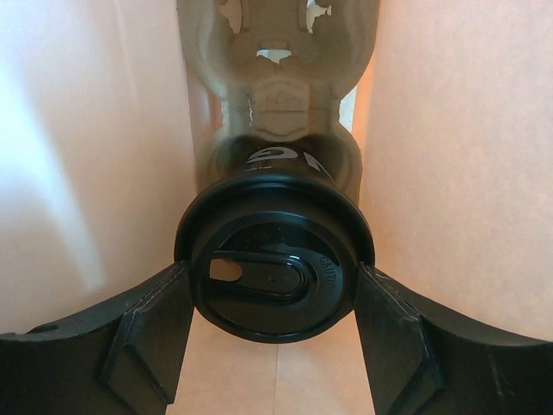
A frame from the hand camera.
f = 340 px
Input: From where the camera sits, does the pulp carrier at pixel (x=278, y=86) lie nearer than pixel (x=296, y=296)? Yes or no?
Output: No
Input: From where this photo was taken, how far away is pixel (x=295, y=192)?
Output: 13.4 cm
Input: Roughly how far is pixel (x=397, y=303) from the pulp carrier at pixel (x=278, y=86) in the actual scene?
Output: 15.1 cm
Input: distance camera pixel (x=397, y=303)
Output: 9.0 cm
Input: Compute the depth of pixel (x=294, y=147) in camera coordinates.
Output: 21.2 cm
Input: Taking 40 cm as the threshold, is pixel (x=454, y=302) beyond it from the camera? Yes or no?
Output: No
